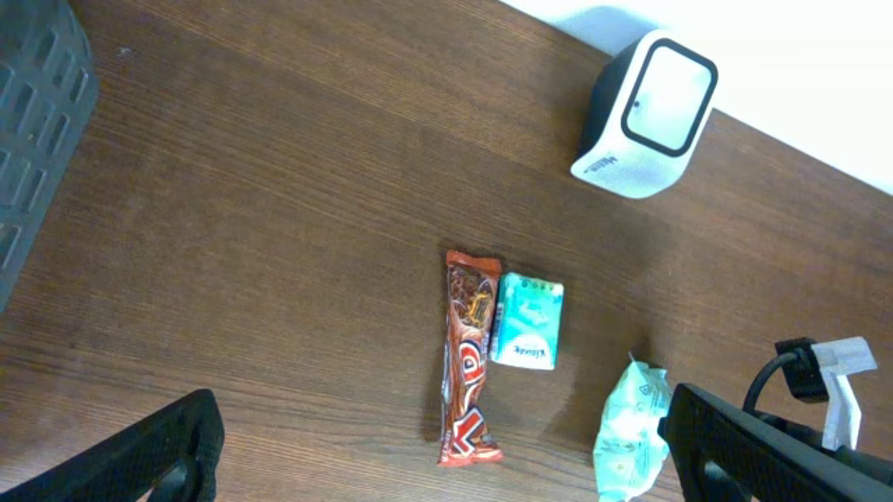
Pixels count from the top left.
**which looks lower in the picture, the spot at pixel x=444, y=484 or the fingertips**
the spot at pixel x=444, y=484

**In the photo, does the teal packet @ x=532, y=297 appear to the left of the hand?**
nope

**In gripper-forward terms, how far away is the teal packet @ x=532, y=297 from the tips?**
25.6cm

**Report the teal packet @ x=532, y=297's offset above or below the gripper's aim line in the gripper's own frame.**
down 13.0cm

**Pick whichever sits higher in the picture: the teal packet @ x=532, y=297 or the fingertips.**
the teal packet @ x=532, y=297

